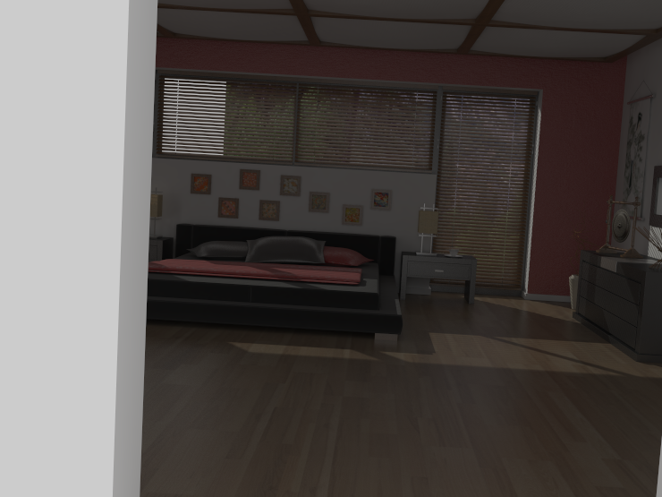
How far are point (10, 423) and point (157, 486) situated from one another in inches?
47.3

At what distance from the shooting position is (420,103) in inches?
319

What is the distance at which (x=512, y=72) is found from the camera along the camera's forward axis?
7.79 m

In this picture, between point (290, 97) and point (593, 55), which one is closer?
point (593, 55)

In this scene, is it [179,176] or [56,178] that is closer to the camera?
[56,178]

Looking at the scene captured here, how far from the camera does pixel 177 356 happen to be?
472cm

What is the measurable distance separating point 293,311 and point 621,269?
241 centimetres

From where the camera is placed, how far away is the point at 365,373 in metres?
4.53

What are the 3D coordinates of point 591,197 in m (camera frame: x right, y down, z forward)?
(2.61, -0.51, 7.84)

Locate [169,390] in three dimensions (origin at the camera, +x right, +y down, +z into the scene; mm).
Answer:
(-803, 709, 3984)

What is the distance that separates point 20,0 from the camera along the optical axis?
1596 millimetres

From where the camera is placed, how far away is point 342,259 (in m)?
7.17

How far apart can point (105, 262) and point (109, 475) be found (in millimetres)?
446

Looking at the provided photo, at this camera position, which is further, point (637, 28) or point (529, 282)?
point (529, 282)

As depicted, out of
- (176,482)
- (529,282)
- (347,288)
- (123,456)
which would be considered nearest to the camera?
(123,456)

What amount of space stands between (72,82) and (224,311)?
4.02 metres

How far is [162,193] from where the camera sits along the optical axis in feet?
25.8

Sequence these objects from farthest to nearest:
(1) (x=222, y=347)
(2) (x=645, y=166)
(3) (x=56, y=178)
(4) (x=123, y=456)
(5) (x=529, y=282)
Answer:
(5) (x=529, y=282) → (2) (x=645, y=166) → (1) (x=222, y=347) → (4) (x=123, y=456) → (3) (x=56, y=178)

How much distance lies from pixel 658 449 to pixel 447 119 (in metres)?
5.15

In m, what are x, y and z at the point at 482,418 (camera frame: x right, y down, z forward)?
(0.73, 0.81, 3.77)

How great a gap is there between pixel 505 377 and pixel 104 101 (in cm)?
352

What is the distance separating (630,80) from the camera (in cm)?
757

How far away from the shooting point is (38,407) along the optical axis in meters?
1.67
